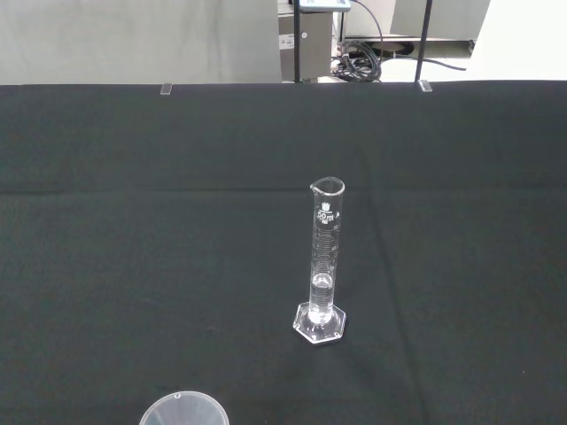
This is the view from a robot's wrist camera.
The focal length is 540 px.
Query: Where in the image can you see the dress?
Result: This photo doesn't show any dress.
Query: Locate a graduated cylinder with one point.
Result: (322,266)
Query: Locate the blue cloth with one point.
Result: This image doesn't seem to have a blue cloth in it.
